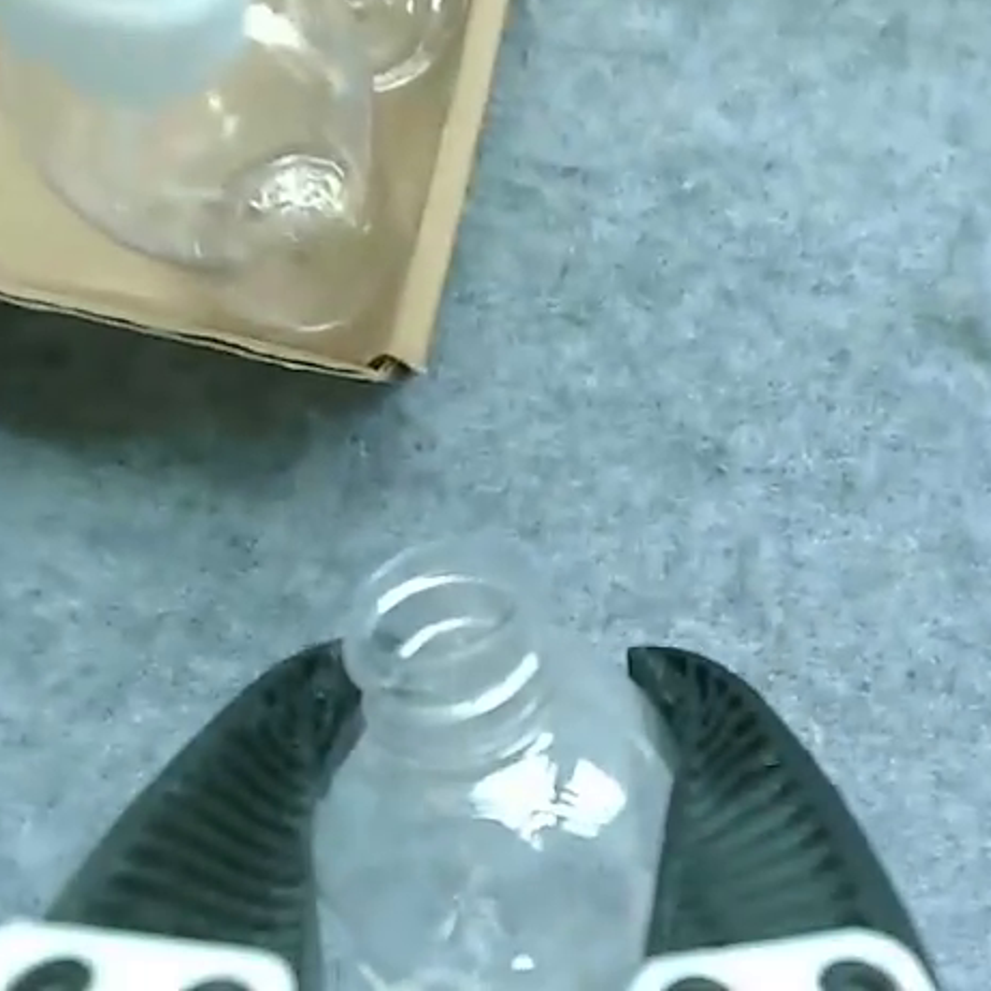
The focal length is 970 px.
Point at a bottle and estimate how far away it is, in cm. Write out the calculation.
Location: (228, 151)
Opposite edges: (24, 145), (370, 145)
Size in pixels = 370 - 24 = 346 px
Physical size ≈ 6.5 cm
Depth = focal length × physical size / size in pixels = 970 × 6.5 / 346 = 18.2 cm
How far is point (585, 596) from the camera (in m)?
0.20
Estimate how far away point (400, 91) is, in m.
0.19
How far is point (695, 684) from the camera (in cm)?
11.5
